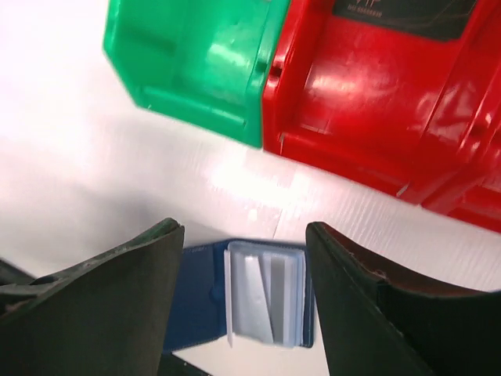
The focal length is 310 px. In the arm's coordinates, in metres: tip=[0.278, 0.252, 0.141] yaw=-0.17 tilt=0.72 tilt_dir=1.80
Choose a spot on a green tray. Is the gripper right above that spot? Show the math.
Green tray: pixel (196, 70)
Where the gripper would land: (291, 179)
Gap right in the picture ≈ -0.083 m
Gap up in the picture ≈ 0.092 m
Picture right, in the arm's axes = (cos(yaw), sin(yaw)) = (cos(-0.17), sin(-0.17)) = (0.986, -0.169)
Picture up, in the arm's axes = (-sin(yaw), cos(yaw)) = (0.169, 0.986)
Move = gap right × picture right + gap up × picture up = -0.083 × (0.986, -0.169) + 0.092 × (0.169, 0.986) = (-0.066, 0.105) m
New position = tip + move = (0.278, 0.252) + (-0.066, 0.105) = (0.212, 0.357) m
Length of the move = √((-0.066)² + 0.105²) = 0.124 m
Lined up (within 0.02 m)? 0.124 ≥ 0.02, so no
